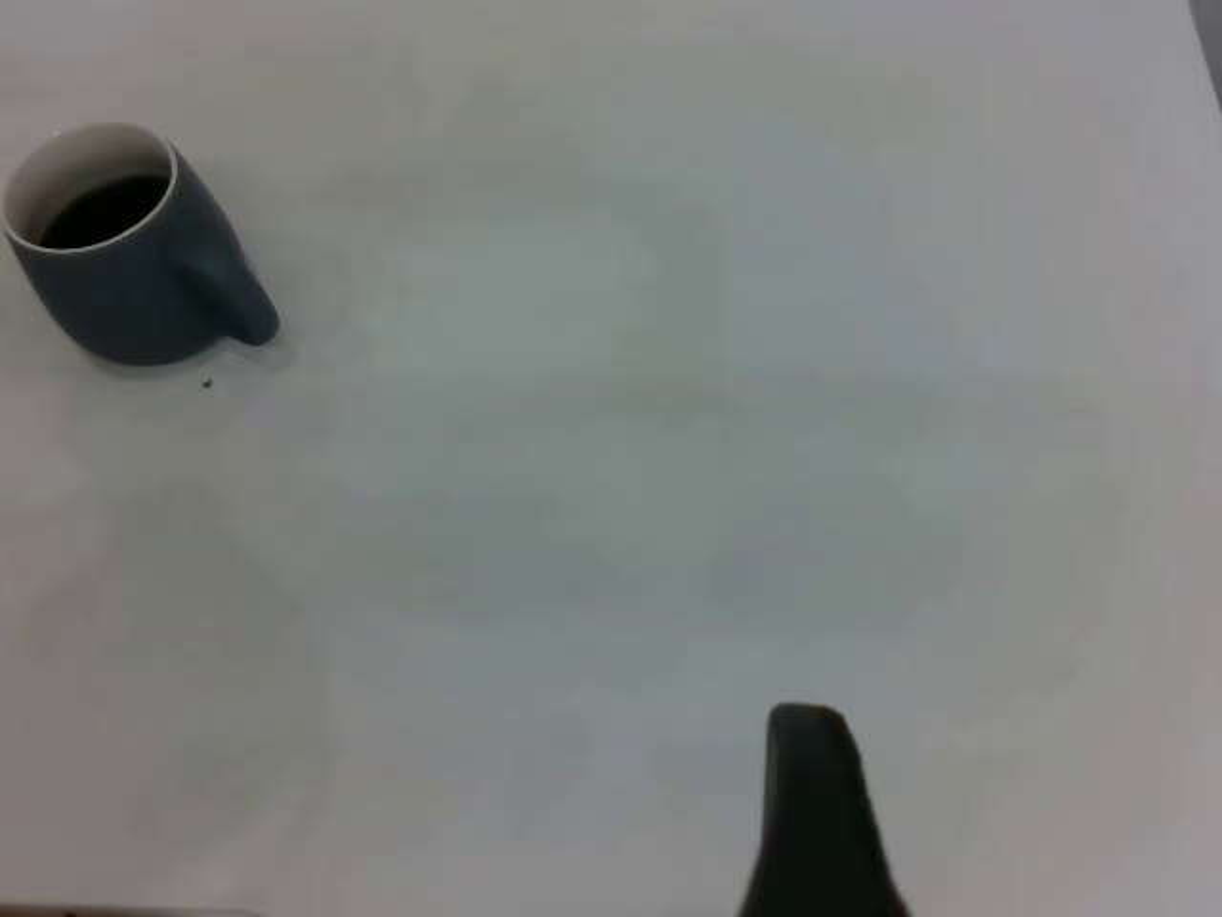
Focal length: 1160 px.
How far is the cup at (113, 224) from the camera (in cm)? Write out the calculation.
Real span ≈ 10.7 cm
Edges: (59, 134), (192, 356)
Span in pixels = √((192 − 59)² + (356 − 134)²) = 259 px
Depth = focal length × real span ÷ span in pixels = 1160 × 10.7 ÷ 259 = 47.9 cm
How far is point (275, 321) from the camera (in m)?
0.521
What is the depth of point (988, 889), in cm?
40.4
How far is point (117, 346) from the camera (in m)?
0.500
